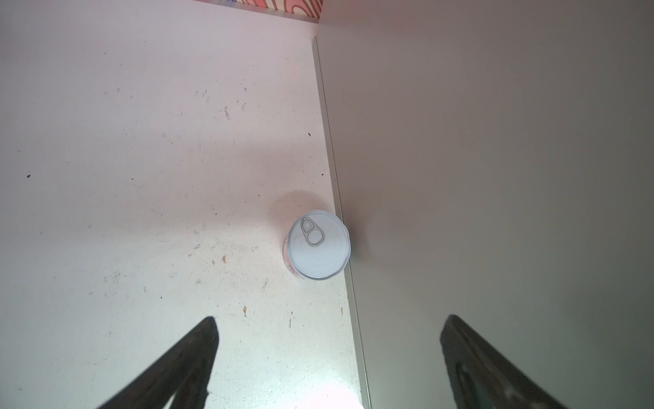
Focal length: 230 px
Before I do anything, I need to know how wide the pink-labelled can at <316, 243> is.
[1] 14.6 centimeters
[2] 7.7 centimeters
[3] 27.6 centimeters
2
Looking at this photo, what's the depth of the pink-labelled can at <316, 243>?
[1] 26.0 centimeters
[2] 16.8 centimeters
1
